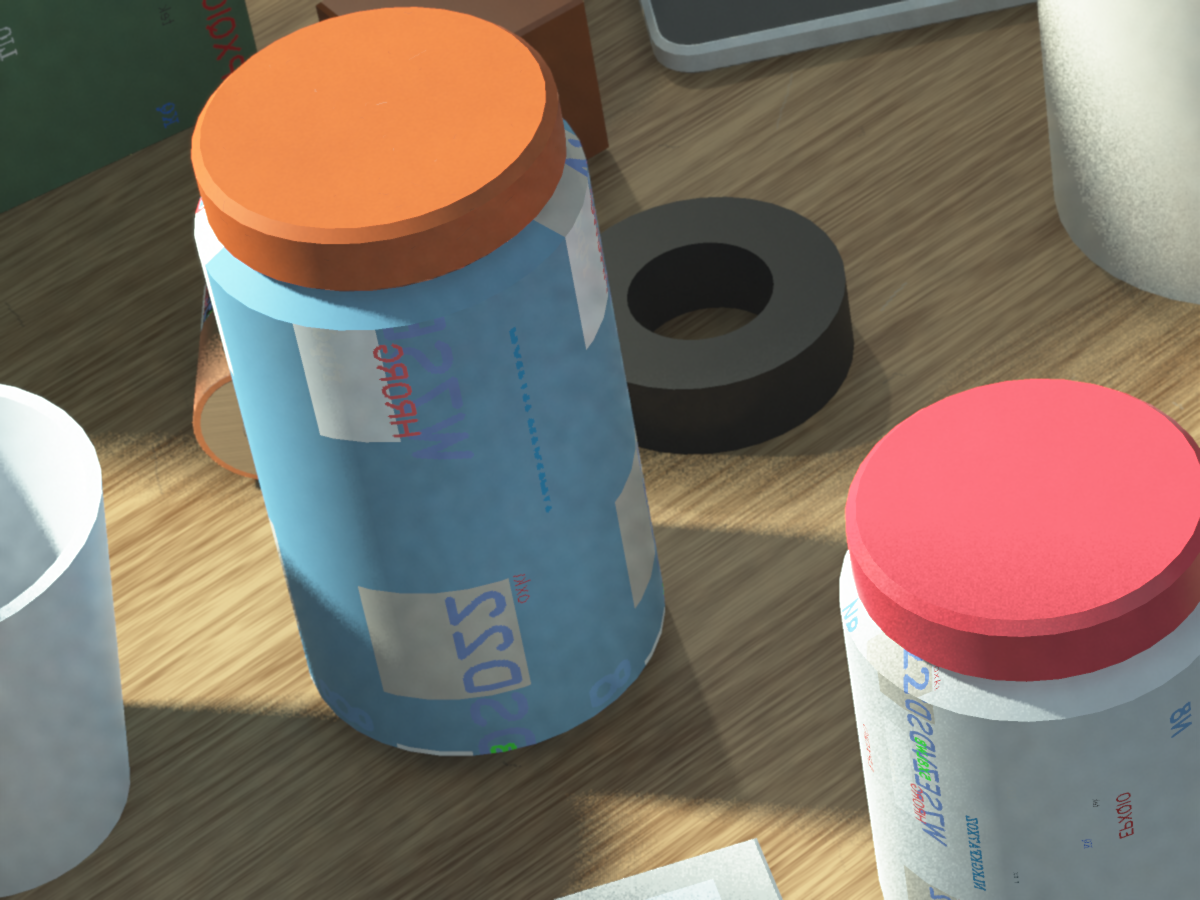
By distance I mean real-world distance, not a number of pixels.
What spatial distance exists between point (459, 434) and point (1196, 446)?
13.7cm

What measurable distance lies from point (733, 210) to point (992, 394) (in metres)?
0.18

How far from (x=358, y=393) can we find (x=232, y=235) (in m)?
0.04

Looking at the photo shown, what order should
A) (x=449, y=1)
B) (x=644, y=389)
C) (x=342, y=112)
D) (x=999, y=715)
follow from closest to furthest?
1. (x=999, y=715)
2. (x=342, y=112)
3. (x=644, y=389)
4. (x=449, y=1)

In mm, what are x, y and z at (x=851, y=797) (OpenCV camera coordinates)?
(49, 68, 842)

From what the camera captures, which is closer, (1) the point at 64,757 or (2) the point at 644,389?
(1) the point at 64,757

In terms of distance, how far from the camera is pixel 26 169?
3.314 ft

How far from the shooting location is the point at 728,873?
795 mm

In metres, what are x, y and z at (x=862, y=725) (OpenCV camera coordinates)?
(0.047, 0.050, 0.778)

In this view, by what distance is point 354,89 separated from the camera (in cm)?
80.0

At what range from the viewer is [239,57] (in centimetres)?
102.3

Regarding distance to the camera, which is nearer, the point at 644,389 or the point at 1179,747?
the point at 1179,747

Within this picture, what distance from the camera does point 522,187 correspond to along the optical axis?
0.78 metres

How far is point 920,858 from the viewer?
2.563 ft

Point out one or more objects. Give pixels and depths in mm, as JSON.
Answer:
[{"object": "jar", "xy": [1029, 647], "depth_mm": 732}]

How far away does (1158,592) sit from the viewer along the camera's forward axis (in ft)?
2.41

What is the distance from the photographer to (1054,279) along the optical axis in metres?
0.95

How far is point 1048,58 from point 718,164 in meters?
0.10
